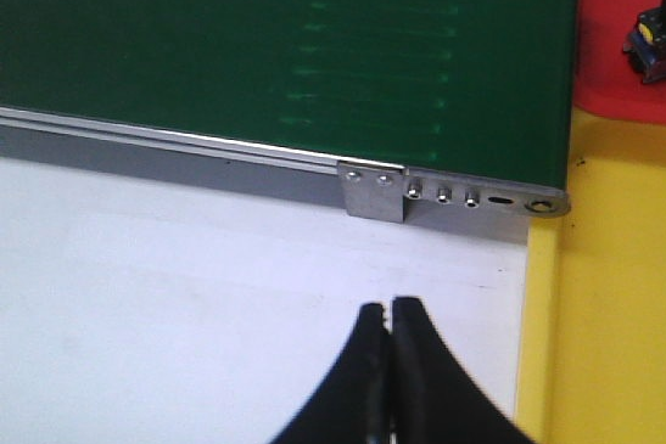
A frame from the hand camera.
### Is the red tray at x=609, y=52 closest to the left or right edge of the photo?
right

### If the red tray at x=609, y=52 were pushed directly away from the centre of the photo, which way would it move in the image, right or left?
right

